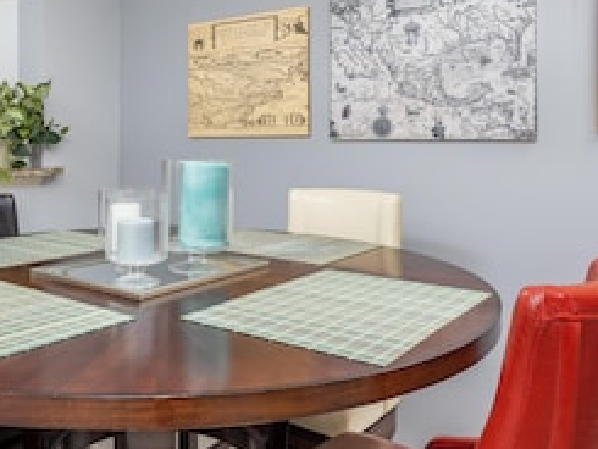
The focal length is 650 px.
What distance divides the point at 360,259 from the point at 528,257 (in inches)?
31.3

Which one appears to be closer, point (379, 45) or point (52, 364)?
point (52, 364)

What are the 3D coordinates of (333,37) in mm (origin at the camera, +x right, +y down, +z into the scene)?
(114, -725, 2509)

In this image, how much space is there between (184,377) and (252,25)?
209 cm

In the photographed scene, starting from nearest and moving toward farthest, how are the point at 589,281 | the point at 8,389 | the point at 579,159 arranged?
1. the point at 8,389
2. the point at 589,281
3. the point at 579,159

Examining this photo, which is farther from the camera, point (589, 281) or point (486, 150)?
point (486, 150)

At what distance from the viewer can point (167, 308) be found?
47.4 inches

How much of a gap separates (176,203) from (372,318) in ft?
1.87

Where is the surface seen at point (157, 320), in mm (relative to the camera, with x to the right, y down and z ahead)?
(-255, 167, 1124)

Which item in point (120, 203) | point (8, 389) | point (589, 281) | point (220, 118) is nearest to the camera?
point (8, 389)

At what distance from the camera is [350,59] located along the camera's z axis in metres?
2.48

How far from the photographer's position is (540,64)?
7.11 ft

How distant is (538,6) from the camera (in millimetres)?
2152

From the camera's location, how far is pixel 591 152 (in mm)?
2134

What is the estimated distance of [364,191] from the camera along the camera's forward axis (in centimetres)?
239

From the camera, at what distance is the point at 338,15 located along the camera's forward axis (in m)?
2.49

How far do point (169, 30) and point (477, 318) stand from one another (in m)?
2.21

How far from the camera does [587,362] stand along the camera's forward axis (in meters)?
0.79

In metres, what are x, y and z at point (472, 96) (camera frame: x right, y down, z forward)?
(0.56, -0.44, 2.27)

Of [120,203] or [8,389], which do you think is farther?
[120,203]

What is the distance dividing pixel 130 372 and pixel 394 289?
0.69 metres

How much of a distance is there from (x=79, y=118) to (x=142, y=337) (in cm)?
219

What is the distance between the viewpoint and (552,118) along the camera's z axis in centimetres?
217
